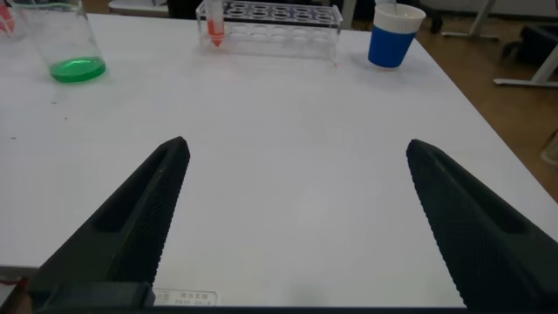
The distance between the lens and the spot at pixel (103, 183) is 28.4 cm.
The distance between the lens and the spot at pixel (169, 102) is 39.3 cm.
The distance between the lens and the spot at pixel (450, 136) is 37.0 cm.
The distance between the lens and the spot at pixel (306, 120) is 37.8 cm.
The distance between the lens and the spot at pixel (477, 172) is 32.7 cm.
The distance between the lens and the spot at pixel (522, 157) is 145.1 cm.
